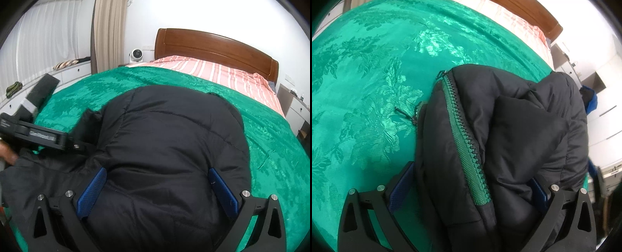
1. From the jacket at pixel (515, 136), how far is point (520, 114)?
0.8 in
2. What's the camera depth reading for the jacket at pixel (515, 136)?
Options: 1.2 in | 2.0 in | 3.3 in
3.3 in
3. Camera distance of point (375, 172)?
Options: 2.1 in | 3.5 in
3.5 in
